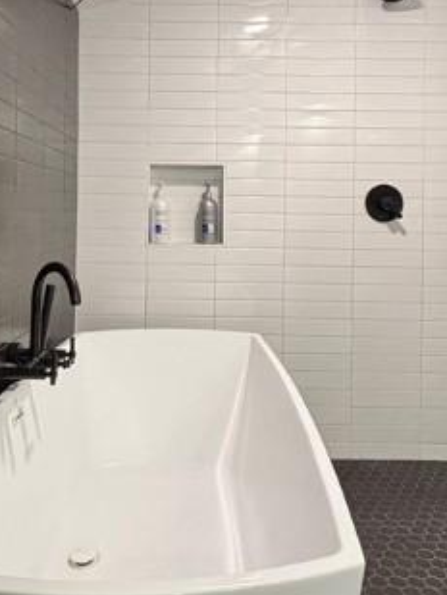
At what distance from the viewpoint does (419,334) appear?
3.00m

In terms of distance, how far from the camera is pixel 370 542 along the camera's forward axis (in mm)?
2291

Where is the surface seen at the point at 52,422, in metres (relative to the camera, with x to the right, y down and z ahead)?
(-0.59, 0.40, 2.07)

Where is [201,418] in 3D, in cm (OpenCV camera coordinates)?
(-10, 48, 258)

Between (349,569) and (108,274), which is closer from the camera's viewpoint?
(349,569)

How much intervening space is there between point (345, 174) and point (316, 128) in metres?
0.28

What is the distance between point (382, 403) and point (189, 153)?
1585mm

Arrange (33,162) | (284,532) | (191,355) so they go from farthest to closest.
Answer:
(191,355), (33,162), (284,532)

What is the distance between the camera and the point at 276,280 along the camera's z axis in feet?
9.78

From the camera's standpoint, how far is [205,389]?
262cm

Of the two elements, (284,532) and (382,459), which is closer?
(284,532)

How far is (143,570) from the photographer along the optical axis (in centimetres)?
180

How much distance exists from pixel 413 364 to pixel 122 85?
204 centimetres

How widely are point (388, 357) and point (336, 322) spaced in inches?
12.1

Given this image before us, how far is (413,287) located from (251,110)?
3.96 feet

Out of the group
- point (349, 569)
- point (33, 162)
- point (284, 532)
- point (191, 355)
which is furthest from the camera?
point (191, 355)

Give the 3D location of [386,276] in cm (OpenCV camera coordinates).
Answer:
(81, -14, 297)

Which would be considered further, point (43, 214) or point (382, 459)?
point (382, 459)

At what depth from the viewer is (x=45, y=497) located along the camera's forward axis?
188cm

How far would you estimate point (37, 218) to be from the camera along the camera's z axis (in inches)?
88.4

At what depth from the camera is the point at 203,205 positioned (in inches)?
118

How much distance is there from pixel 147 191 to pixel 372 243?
1.18 meters

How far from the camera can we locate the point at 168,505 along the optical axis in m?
2.15
